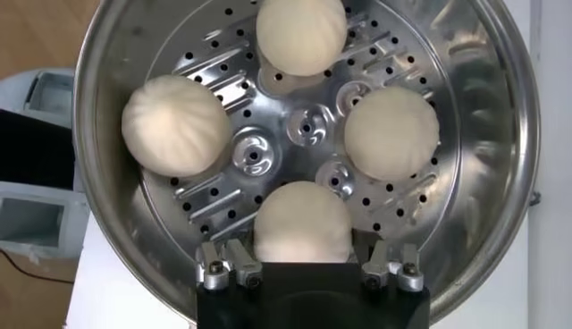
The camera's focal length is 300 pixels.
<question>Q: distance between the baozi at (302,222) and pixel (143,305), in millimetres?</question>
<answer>Roughly 269 mm.</answer>
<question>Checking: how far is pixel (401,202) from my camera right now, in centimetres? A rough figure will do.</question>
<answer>Roughly 25 cm.</answer>
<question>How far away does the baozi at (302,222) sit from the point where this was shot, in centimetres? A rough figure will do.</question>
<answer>The camera is 23 cm from the baozi at (302,222).</answer>
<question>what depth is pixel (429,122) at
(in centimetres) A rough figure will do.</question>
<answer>Maybe 22 cm.</answer>
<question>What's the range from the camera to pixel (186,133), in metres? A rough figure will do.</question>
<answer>Close to 0.20 m.</answer>
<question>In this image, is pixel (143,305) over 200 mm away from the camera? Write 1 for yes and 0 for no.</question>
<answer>1</answer>
